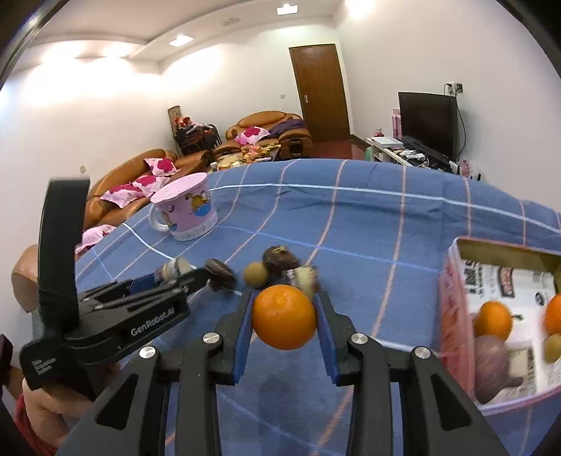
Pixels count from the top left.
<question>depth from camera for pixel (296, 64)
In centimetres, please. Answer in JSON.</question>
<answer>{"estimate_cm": 302.8}</answer>
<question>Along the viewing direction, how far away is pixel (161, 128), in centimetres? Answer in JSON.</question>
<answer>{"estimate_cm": 332.6}</answer>
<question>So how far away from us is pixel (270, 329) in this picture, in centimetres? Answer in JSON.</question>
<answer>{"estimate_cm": 10.1}</answer>
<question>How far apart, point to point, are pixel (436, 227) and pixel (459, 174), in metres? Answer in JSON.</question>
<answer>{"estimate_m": 1.218}</answer>
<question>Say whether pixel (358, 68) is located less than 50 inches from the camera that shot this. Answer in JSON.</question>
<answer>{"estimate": false}</answer>
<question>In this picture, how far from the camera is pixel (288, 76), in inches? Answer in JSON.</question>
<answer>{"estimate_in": 125.7}</answer>
